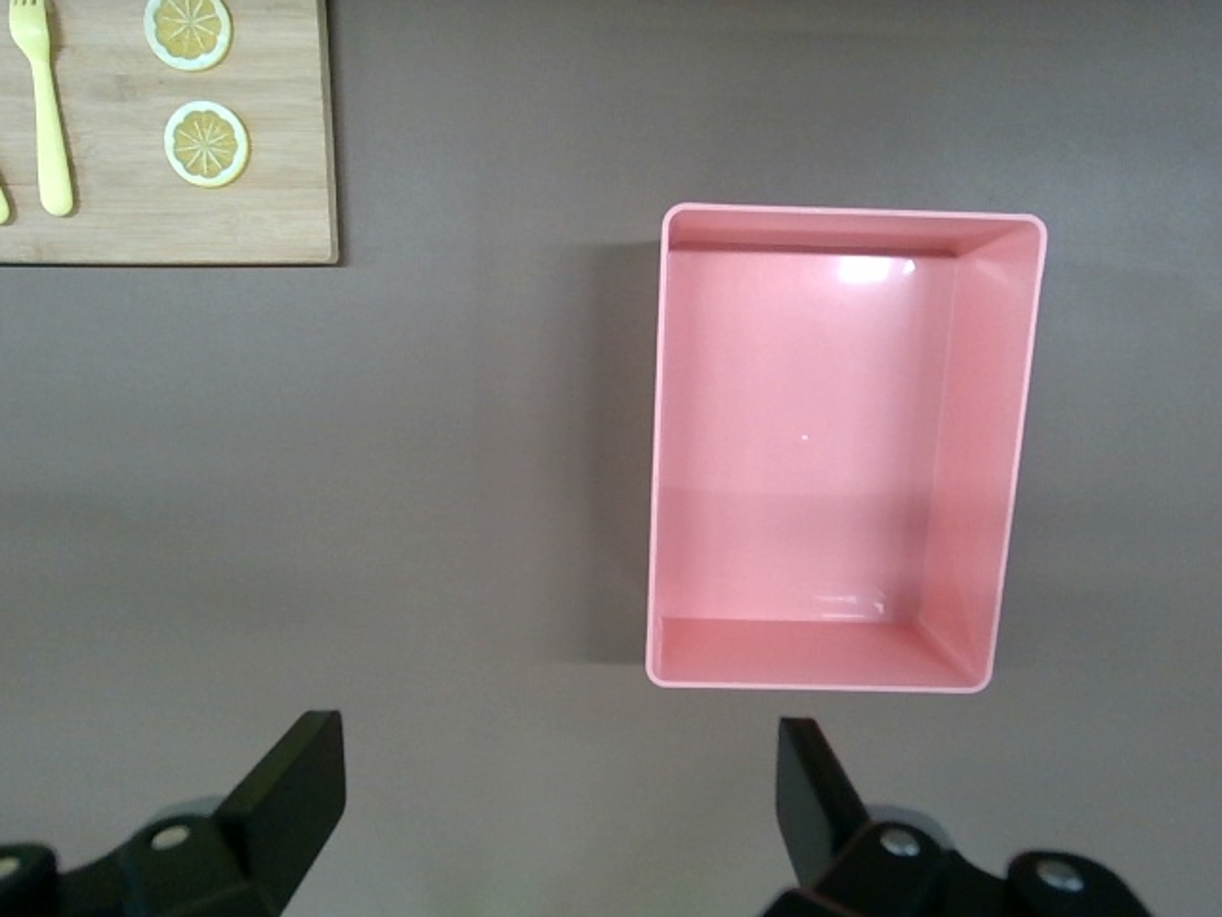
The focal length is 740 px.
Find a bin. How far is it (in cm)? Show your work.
Position in the image: (839, 660)
Edge pixels: (653, 443), (1017, 458)
Apparent size = sqrt((1017 - 653)^2 + (458 - 443)^2) = 364 px
Physical size: about 25.6 cm
Distance from the camera = focal length * physical size / apparent size = 740 * 25.6 / 364 = 52.0 cm
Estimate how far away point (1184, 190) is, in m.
0.55
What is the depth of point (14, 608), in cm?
60.9
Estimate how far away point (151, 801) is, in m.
0.64
